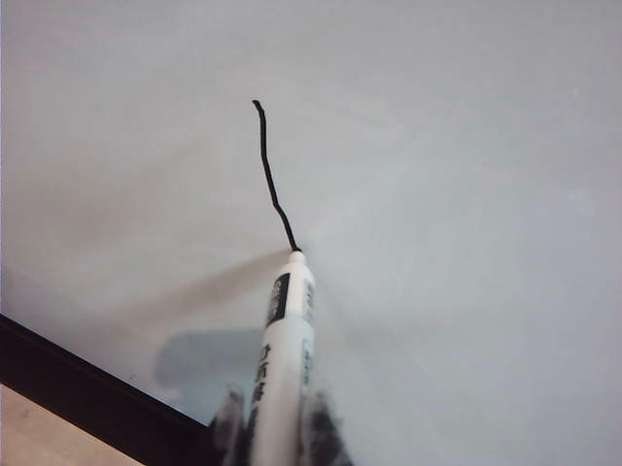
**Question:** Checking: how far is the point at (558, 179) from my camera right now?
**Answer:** 21.7 cm

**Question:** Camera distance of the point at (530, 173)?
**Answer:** 21.8 cm

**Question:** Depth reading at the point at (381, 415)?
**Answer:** 21.8 cm

